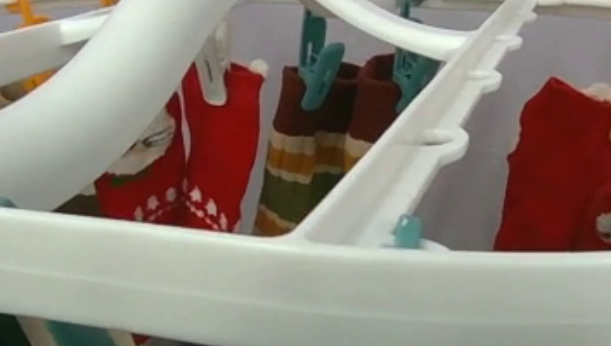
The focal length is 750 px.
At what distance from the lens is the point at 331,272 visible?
0.327ft

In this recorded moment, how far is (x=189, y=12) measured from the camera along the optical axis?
21.1 centimetres

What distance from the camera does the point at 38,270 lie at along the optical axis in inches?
4.38

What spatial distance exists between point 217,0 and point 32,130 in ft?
0.25

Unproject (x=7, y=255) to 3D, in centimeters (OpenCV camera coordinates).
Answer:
(-4.4, 1.2, 11.3)

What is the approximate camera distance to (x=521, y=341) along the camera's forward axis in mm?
97

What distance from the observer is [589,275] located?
95 mm

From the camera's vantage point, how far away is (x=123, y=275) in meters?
0.11

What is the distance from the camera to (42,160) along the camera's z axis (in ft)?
0.55

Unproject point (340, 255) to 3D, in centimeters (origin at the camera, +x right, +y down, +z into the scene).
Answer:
(0.5, 1.1, 10.0)

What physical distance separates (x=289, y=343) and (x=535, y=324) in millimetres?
33

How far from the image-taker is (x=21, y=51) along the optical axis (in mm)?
273

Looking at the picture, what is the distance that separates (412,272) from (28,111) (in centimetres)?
10.9

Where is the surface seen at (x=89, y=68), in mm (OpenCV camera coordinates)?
(-51, -25, 187)

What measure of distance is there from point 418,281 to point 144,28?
0.412 ft

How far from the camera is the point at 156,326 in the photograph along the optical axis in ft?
0.35
